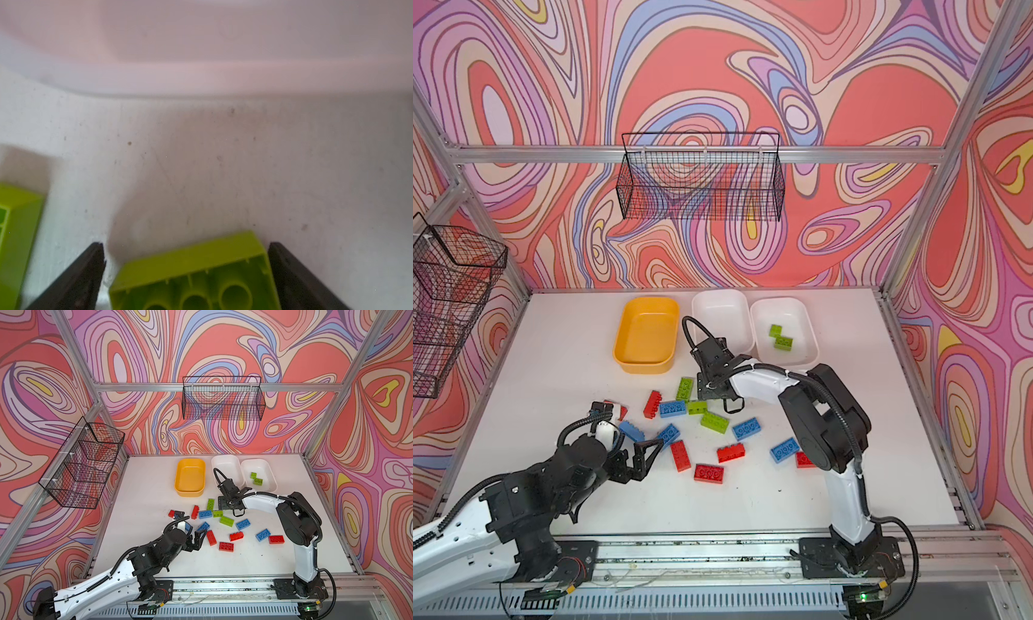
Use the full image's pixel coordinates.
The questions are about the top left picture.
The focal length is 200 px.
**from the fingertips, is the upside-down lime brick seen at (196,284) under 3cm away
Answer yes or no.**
Yes.

